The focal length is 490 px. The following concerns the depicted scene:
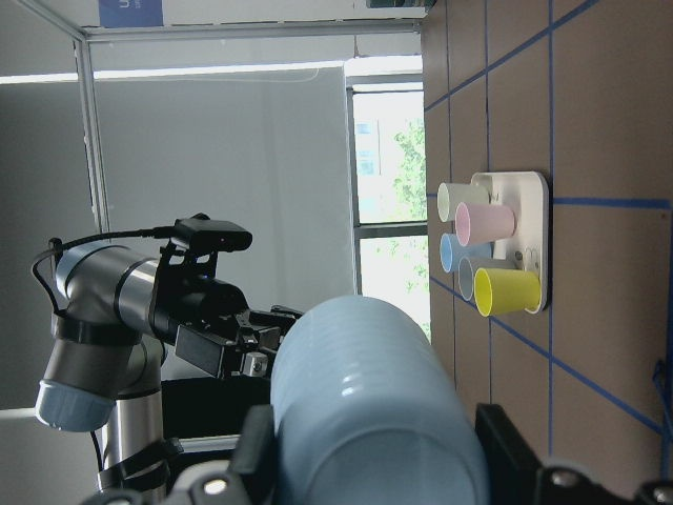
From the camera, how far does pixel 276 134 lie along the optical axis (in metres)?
2.394

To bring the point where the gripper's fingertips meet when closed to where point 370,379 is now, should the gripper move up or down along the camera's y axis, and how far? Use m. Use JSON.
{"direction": "up", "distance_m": 0.026}

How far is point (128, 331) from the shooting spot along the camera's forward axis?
49.8cm

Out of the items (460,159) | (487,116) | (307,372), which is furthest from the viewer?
(460,159)

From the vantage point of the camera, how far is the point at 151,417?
23.99 inches

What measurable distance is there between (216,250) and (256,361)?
0.456 ft

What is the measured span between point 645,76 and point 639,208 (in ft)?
0.447

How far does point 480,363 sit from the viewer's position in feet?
3.481

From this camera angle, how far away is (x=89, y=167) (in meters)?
1.297

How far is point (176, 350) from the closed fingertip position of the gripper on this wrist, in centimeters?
27.3

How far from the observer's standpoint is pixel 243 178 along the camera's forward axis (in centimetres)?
241.6

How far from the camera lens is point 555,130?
678 millimetres

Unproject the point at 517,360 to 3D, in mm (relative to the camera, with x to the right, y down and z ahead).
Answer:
(310, 196, 859)

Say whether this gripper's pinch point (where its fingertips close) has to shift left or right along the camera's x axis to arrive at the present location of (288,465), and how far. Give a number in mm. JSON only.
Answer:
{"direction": "left", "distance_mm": 24}

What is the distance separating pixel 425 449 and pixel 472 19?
1.011m

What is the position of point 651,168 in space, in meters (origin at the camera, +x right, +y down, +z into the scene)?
(0.317, -0.083, 0.497)

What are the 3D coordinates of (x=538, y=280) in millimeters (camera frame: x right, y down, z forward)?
(302, 48, 749)

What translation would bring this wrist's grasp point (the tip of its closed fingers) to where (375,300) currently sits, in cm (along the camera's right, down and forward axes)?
(0.2, -4.1, 2.4)

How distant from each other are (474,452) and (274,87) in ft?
7.903

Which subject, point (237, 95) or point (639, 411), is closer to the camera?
point (639, 411)

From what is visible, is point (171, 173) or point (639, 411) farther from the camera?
point (171, 173)

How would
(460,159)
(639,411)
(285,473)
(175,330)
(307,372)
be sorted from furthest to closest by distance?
1. (460,159)
2. (639,411)
3. (175,330)
4. (307,372)
5. (285,473)

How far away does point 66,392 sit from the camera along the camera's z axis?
0.474 metres

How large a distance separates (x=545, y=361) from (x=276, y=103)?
1.944 m

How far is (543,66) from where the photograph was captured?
69.8 centimetres

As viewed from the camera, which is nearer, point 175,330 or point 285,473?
point 285,473

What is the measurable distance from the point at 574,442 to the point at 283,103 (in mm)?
2047
